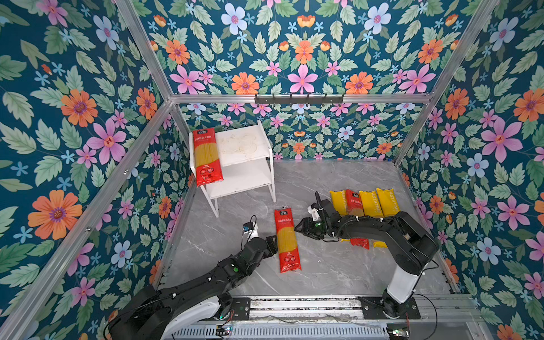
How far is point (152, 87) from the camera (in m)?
0.858
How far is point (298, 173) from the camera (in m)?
1.176
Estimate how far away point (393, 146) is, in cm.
118.5
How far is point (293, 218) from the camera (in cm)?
99.4
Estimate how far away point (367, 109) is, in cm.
101.3
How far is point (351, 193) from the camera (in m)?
1.036
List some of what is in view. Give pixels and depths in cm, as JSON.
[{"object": "red spaghetti bag right of pair", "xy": [208, 166], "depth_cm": 72.1}, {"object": "aluminium front rail", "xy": [349, 308], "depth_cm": 76.4}]
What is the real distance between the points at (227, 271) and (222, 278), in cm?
3.3
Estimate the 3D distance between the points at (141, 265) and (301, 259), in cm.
63.0
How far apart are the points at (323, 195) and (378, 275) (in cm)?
42.9
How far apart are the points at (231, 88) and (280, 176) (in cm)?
50.4
